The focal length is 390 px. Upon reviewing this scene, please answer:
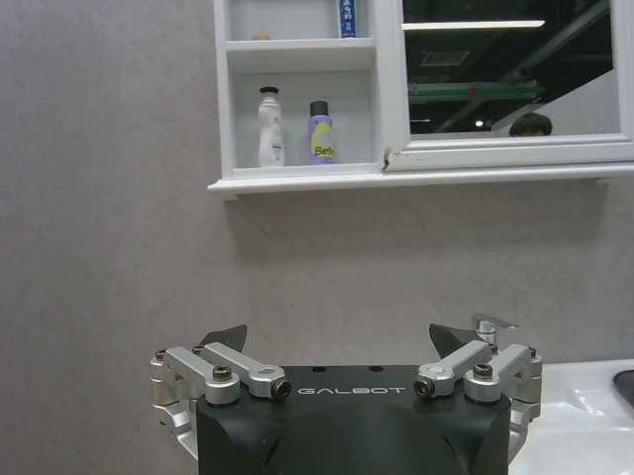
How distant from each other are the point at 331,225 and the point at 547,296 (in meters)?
0.149

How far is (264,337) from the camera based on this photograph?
24.5cm

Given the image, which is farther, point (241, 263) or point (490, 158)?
point (241, 263)

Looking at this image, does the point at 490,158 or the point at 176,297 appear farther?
the point at 176,297

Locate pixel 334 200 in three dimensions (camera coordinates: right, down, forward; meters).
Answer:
(0.010, -0.027, 0.247)

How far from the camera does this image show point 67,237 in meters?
0.243

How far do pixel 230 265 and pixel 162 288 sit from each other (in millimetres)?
45

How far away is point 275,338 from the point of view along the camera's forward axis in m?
0.245

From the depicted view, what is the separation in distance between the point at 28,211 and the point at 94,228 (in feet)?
0.143

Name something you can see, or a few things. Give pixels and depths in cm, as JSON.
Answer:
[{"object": "white bottle", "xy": [269, 126], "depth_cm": 22.6}, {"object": "purple bottle", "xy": [319, 134], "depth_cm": 22.8}]

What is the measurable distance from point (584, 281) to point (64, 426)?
1.147 feet

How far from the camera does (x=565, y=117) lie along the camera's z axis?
21.1cm

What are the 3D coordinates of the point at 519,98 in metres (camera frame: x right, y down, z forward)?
(0.092, -0.066, 0.177)

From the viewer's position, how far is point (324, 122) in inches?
8.97

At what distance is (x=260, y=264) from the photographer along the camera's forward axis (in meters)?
0.245

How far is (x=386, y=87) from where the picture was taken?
0.219 m

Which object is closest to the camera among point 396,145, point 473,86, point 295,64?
point 473,86

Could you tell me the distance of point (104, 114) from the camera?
24.4cm
